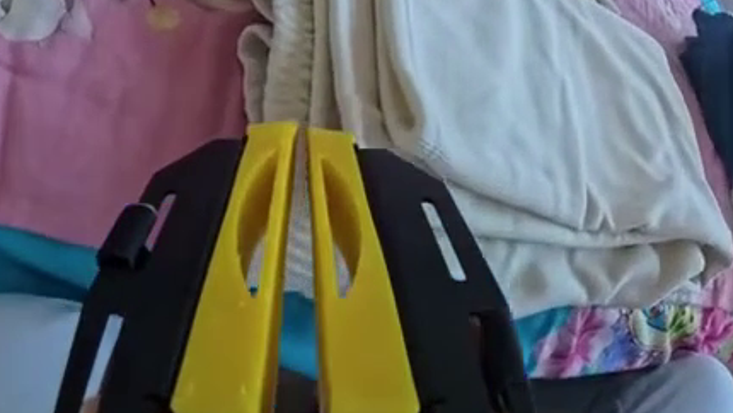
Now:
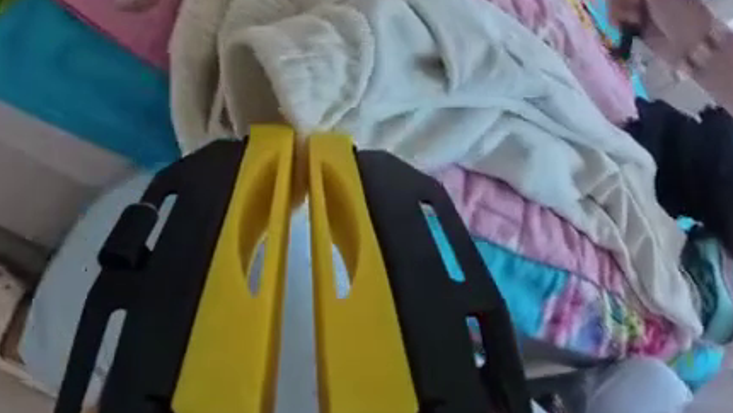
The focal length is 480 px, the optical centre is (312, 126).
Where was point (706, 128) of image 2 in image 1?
out of view
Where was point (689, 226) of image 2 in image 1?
out of view
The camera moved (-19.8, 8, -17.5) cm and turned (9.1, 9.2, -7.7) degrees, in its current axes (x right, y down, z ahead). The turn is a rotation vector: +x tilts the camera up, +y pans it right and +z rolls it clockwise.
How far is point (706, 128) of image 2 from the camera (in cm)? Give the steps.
In image 1: out of view, so can't triangulate
Estimated depth ≈ 109.6 cm
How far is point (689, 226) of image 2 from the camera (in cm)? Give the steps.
In image 1: out of view, so can't triangulate
Estimated depth ≈ 110.6 cm
